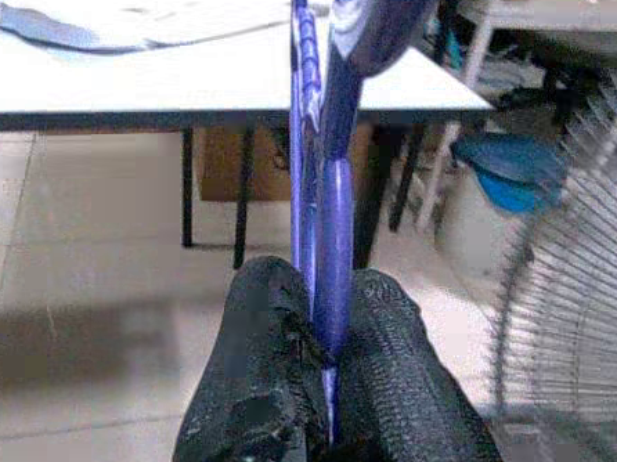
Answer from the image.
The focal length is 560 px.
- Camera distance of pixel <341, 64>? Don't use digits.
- Six centimetres.
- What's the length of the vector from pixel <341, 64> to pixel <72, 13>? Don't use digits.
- Fifty-one centimetres.
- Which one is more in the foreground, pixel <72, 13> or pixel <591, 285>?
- Pixel <591, 285>.
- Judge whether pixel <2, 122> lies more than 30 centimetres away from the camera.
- Yes.
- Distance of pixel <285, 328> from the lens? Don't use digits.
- Seven centimetres.
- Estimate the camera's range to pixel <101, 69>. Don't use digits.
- Forty-seven centimetres.
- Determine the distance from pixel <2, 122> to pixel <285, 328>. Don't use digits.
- Forty-one centimetres.
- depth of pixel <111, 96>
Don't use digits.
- Forty-four centimetres.
